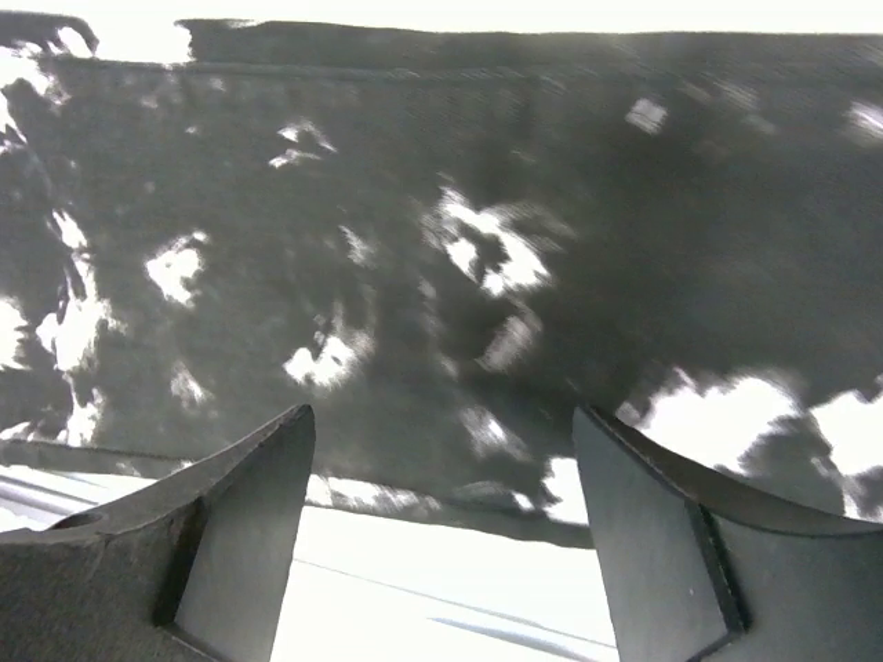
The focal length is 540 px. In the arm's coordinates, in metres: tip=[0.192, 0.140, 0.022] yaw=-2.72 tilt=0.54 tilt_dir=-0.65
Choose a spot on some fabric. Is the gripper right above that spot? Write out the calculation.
Fabric: at (443, 240)
Going straight down, the gripper lands at: (469, 368)
Offset right in the image ≈ -0.008 m
Offset up in the image ≈ 0.042 m
Image right, in the arm's axes = (cos(yaw), sin(yaw)) = (cos(-2.72), sin(-2.72)) = (-0.912, -0.409)
Image up, in the arm's axes = (-sin(yaw), cos(yaw)) = (0.409, -0.912)
Move = offset right × image right + offset up × image up = -0.008 × (-0.912, -0.409) + 0.042 × (0.409, -0.912) = (0.024, -0.035) m
New position = tip + move = (0.192, 0.140) + (0.024, -0.035) = (0.216, 0.105) m
Distance to move = √(0.024² + (-0.035)²) = 0.042 m
Lined up (within 0.02 m)? 0.042 ≥ 0.02, so no
